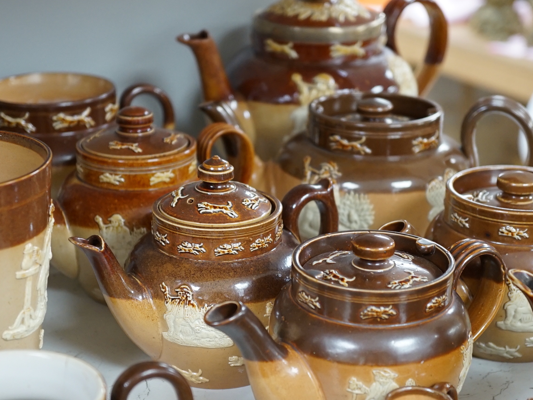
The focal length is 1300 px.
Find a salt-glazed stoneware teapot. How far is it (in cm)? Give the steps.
Pixel: (361, 330)
Edges: (252, 387), (498, 259)
Size in the image = √((498 - 252)² + (387 - 259)²) = 277 px
Actual size ≈ 12.3 cm
Distance from the camera = focal length × actual size / size in the image = 1300 × 12.3 / 277 = 57.7 cm
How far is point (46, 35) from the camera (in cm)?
81.5
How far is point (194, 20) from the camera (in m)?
0.876
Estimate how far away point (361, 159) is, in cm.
72.7
